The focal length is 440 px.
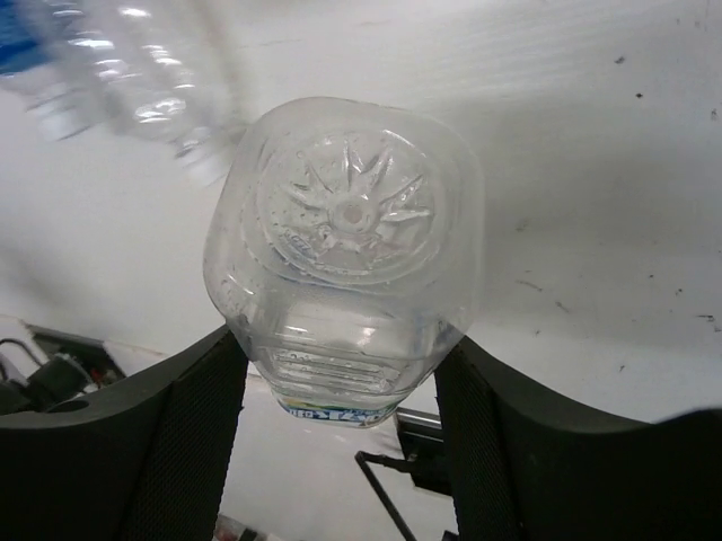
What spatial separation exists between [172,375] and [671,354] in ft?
0.849

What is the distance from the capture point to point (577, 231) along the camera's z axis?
22.3cm

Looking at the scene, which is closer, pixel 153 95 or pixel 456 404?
pixel 456 404

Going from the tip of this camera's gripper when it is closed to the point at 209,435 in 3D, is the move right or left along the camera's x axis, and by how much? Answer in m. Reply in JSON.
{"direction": "left", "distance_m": 0.031}

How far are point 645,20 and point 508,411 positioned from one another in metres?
0.170

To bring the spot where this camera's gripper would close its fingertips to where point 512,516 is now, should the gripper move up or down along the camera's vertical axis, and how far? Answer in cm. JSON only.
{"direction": "down", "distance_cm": 2.3}

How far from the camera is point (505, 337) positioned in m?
0.285

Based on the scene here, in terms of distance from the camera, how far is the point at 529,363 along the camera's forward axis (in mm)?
289

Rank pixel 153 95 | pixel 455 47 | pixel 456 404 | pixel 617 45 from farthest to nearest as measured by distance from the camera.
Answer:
1. pixel 153 95
2. pixel 455 47
3. pixel 617 45
4. pixel 456 404

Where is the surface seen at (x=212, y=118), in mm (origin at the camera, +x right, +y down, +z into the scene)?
(-94, -100, 278)

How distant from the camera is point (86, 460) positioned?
0.200ft

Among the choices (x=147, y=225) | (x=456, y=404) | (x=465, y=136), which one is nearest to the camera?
(x=456, y=404)

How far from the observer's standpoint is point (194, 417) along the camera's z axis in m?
0.099

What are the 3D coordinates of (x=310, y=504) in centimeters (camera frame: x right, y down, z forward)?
(-7.0, 31.3, 60.4)

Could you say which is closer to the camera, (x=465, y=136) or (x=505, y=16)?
(x=505, y=16)

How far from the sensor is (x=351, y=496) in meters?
0.529

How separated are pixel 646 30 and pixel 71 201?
448mm

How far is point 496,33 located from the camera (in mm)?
186

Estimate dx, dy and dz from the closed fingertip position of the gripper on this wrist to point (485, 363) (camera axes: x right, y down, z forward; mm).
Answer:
(35, 3, -48)

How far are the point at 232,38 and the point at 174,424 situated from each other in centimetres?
22.2

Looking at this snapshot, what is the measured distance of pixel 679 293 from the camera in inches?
8.62

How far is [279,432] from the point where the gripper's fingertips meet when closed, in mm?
400

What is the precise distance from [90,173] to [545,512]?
414 mm

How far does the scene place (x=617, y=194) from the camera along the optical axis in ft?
0.668

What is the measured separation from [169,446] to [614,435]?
7.8 centimetres

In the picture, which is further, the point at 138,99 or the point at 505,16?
the point at 138,99

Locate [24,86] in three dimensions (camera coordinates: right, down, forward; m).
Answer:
(-0.259, -0.147, 0.335)
